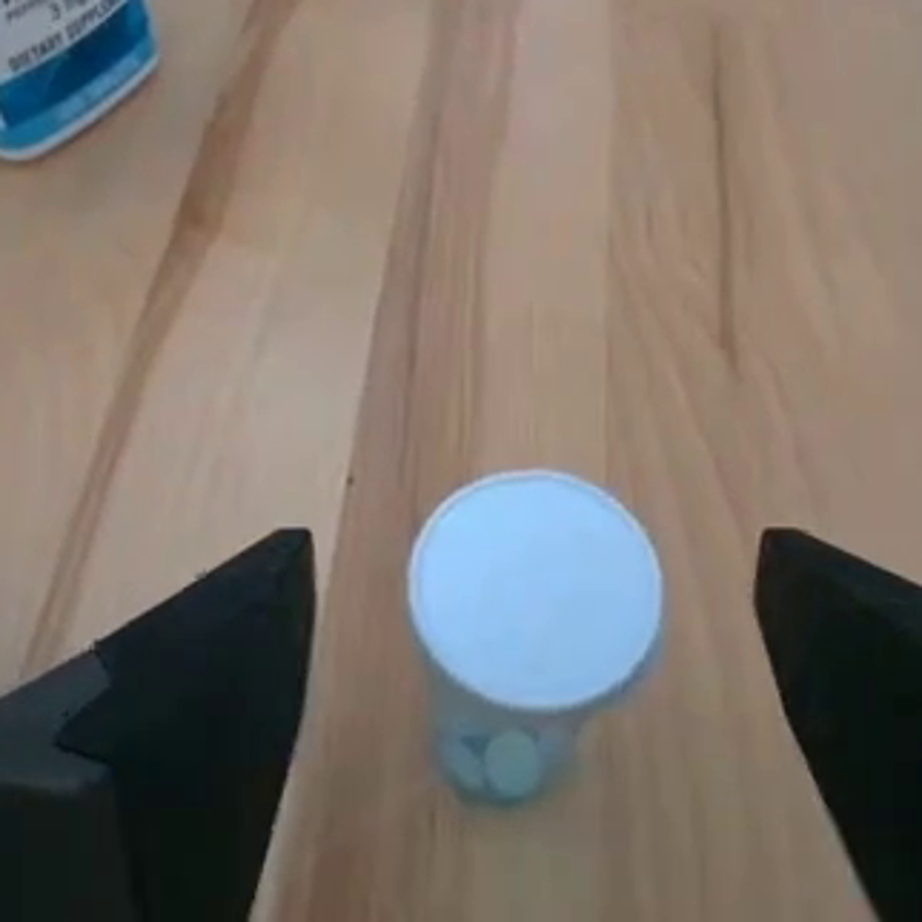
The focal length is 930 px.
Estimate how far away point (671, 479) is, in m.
0.169
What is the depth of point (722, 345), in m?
0.186
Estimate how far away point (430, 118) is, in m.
0.220
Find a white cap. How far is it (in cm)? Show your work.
Location: (534, 562)
Opposite edges: (410, 591), (660, 591)
Apparent size = 660 - 410 = 250 px
True size ≈ 2.5 cm
Distance from the camera = focal length · true size / apparent size = 930 · 2.5 / 250 = 9.3 cm
